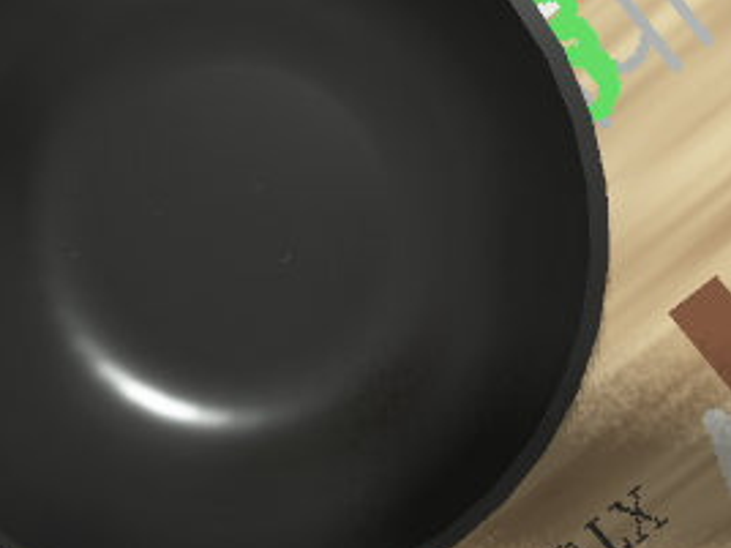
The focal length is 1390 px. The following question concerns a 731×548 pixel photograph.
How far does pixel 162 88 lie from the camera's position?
0.242 meters

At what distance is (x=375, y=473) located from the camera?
0.240m

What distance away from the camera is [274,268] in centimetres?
24.5

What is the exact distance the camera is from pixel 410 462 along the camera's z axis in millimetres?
237

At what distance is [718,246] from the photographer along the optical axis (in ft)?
0.785
